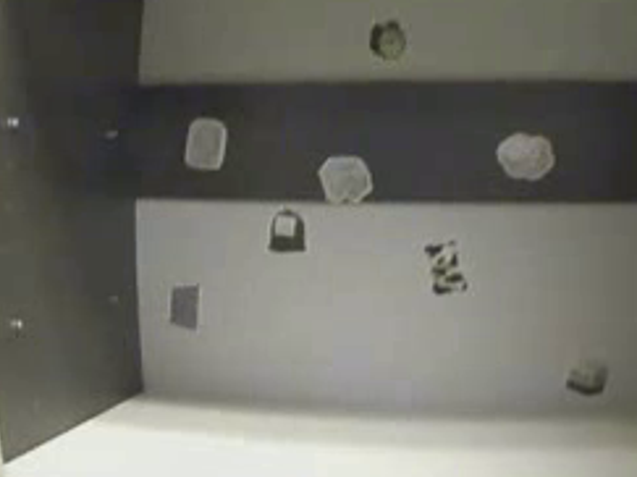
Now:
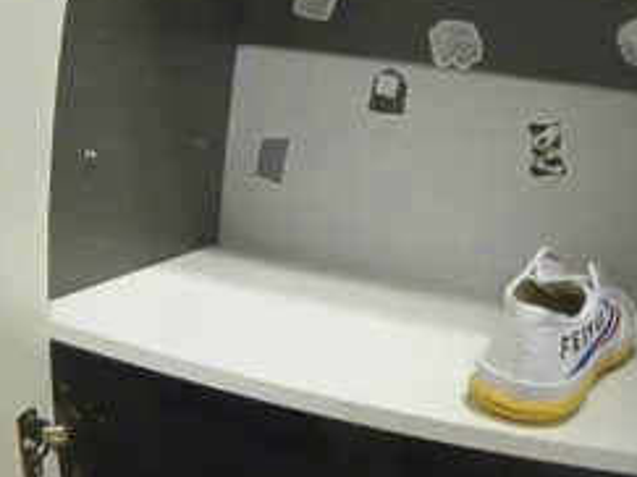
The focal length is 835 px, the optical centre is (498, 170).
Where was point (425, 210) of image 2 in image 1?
[339, 335]
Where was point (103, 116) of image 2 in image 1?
[25, 281]
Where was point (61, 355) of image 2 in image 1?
out of view
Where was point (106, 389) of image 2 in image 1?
out of view
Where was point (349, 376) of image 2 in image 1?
out of view
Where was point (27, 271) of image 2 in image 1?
out of view
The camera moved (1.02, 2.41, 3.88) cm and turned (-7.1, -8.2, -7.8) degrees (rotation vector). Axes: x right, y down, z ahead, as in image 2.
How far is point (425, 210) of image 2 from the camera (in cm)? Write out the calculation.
Same point in image 1: (339, 335)
Lens distortion: too large to triangulate
Estimated depth ≈ 73.4 cm
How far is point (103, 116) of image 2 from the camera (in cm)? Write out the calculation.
Same point in image 1: (25, 281)
Lens distortion: too large to triangulate
Estimated depth ≈ 55.0 cm
